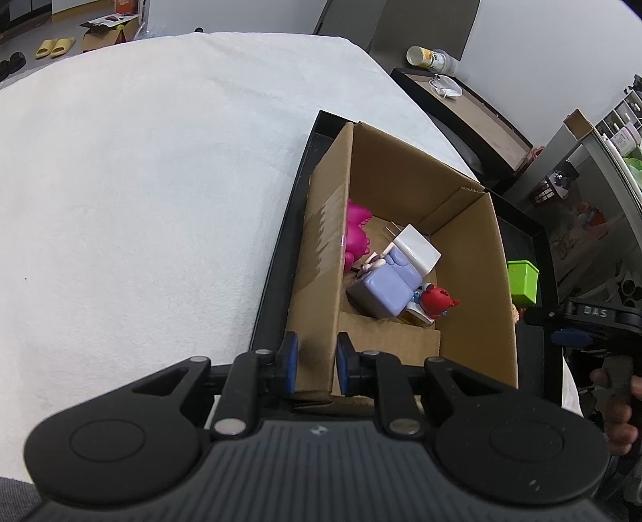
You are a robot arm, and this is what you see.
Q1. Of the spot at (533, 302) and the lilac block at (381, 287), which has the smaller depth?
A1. The lilac block at (381, 287).

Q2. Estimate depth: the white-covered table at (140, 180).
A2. 24.2 cm.

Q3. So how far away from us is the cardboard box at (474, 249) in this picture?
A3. 25.0 cm.

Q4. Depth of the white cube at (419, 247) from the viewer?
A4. 27.7 cm.

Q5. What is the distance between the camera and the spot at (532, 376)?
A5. 30.7 cm.

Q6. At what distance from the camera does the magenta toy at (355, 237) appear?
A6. 23.4 cm.

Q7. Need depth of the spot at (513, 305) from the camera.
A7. 30.6 cm.

